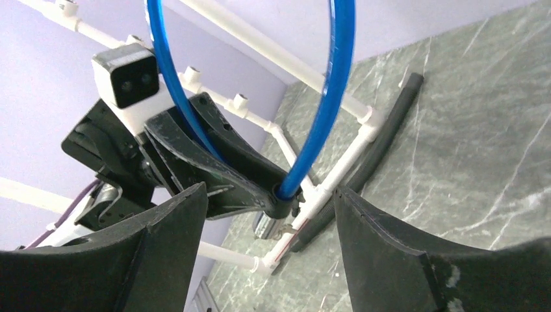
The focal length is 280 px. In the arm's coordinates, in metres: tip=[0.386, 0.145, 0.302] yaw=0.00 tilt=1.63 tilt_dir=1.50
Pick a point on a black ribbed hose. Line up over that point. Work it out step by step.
Black ribbed hose: pixel (360, 173)
Going straight down, the gripper lands at: (514, 302)
Offset right in the image ≈ -0.112 m
Offset up in the image ≈ 0.232 m
Image right, in the arm's axes = (cos(yaw), sin(yaw)) = (cos(0.00), sin(0.00)) = (1.000, 0.000)
Image up, in the arm's axes = (-sin(yaw), cos(yaw)) = (0.000, 1.000)
Move = offset right * image right + offset up * image up = -0.112 * (1.000, 0.000) + 0.232 * (0.000, 1.000) = (-0.112, 0.232) m
Goal = tip + move = (0.386, 0.145) + (-0.112, 0.232) = (0.274, 0.377) m
Distance to move = sqrt((-0.112)^2 + 0.232^2) = 0.258 m
Lined up before moving (within 0.02 m)? 0.258 >= 0.02, so no
